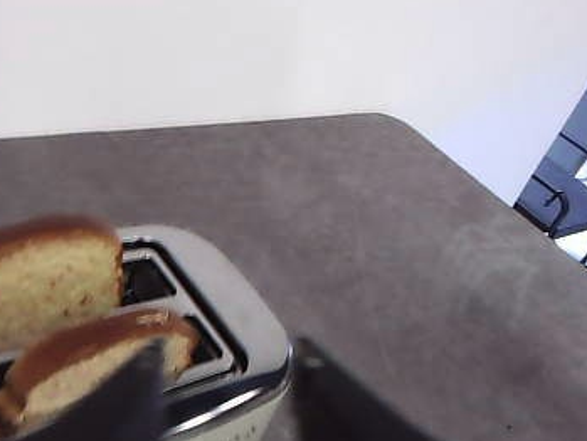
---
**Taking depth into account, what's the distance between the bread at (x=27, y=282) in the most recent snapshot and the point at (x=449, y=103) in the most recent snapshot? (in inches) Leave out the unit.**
42.5

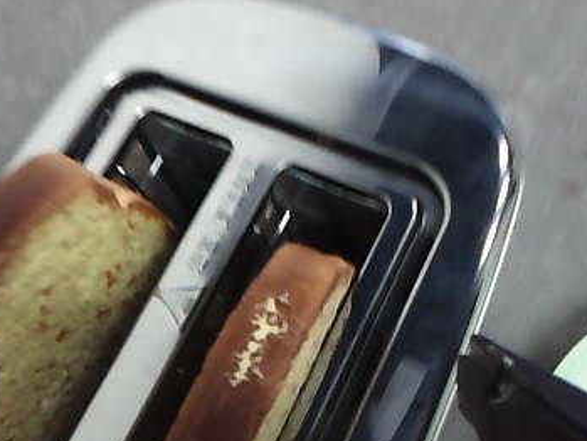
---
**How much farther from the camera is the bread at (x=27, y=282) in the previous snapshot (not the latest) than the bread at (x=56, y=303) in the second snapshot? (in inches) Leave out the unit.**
7.3

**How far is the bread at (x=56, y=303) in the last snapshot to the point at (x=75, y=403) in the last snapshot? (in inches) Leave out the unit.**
1.6

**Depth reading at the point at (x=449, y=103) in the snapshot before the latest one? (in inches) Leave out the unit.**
53.8

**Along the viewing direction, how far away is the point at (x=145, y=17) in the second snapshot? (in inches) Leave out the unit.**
10.4

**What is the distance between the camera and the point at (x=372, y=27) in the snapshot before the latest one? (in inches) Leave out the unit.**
43.5

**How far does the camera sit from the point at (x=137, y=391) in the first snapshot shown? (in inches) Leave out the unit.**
4.2

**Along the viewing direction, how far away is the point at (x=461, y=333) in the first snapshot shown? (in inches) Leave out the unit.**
33.4

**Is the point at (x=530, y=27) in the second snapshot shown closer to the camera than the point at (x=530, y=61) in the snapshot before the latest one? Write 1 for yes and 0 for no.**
1

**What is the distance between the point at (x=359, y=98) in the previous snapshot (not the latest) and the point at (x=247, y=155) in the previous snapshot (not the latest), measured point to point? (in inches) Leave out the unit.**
11.2

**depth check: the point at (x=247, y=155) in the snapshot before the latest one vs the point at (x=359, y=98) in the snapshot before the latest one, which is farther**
point at (x=359, y=98) in the snapshot before the latest one

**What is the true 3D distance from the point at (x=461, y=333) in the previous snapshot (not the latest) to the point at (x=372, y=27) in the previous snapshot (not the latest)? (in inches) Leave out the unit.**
18.9

